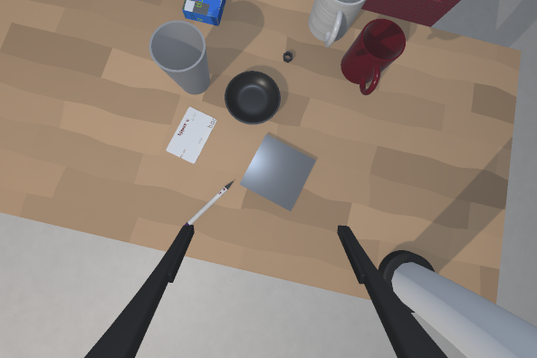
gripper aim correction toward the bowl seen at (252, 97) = 0.9 inches left, then 1.3 inches up
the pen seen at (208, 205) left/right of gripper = left
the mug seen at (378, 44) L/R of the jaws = right
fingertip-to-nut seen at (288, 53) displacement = 1.6 inches right, then 4.2 inches up, then 14.0 inches forward
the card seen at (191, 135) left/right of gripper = left
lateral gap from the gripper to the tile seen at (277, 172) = 0.8 inches right
